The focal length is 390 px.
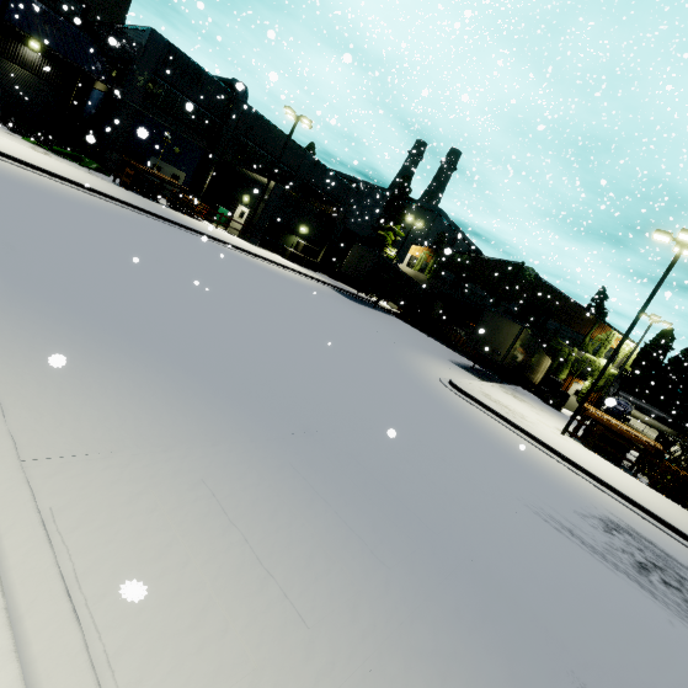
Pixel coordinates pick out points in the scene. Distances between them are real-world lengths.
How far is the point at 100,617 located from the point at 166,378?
3.72 metres

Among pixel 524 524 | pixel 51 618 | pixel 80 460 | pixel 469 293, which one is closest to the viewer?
pixel 51 618

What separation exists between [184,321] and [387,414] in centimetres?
511

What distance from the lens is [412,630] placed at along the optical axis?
3.92m

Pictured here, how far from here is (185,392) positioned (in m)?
5.99

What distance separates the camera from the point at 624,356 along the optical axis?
107 ft

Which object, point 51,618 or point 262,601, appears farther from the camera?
point 262,601

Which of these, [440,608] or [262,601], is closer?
[262,601]

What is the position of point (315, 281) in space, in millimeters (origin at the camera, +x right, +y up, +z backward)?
(-2150, 4912, -30465)

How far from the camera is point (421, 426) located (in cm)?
998

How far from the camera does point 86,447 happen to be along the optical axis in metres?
4.09

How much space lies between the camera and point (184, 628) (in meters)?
2.97

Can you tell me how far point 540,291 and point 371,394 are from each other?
107ft

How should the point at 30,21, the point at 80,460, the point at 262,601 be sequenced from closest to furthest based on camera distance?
1. the point at 262,601
2. the point at 80,460
3. the point at 30,21

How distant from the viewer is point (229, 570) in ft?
11.7

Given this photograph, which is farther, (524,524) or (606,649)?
(524,524)

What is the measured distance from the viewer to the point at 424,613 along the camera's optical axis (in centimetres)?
419

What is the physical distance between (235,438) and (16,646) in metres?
3.18

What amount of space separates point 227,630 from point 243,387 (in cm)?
436

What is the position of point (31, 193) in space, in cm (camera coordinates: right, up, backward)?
(-992, 480, -1269)

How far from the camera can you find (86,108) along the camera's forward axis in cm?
3141

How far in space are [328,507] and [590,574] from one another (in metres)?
5.25

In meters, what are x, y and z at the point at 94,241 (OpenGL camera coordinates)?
(-6.92, 2.86, -11.08)
